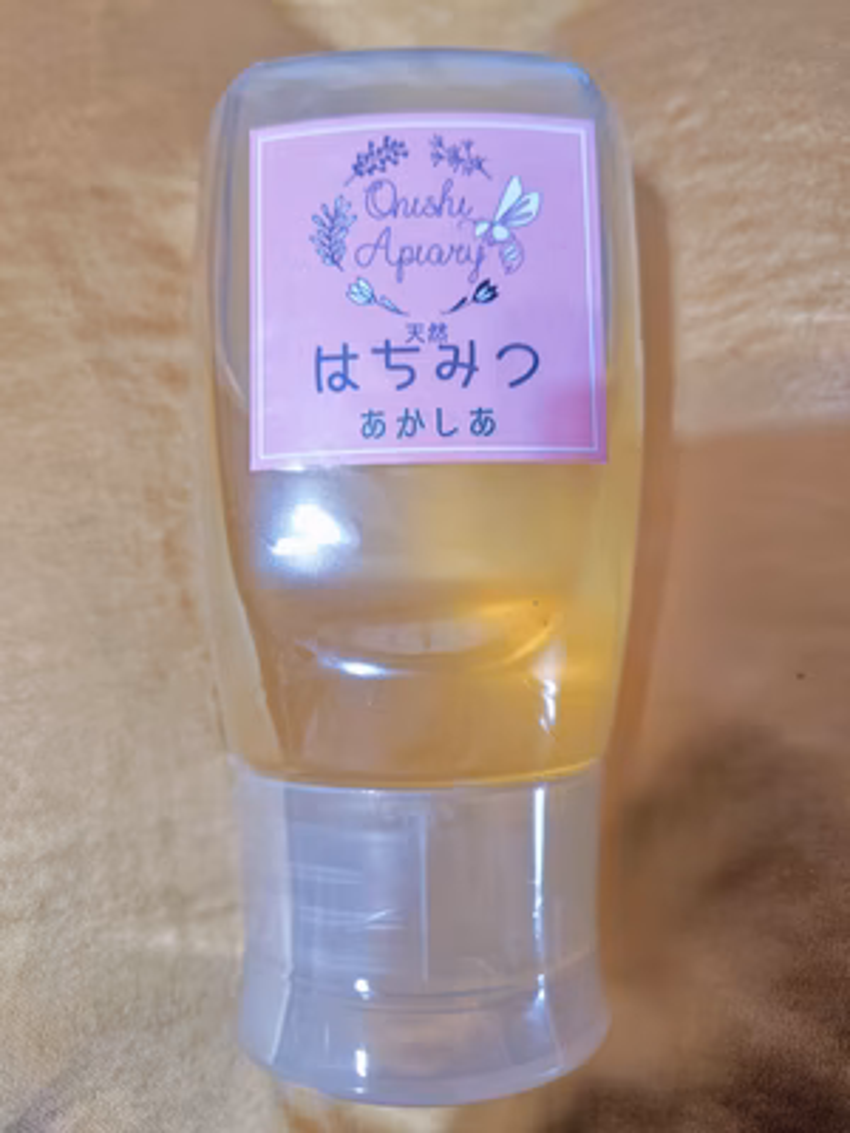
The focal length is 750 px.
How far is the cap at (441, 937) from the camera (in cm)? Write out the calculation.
Edges: (243, 953), (599, 953)
Real size: about 6.1 cm
Apparent size = 599 - 243 = 356 px
Distance from the camera = focal length * real size / apparent size = 750 * 6.1 / 356 = 12.9 cm
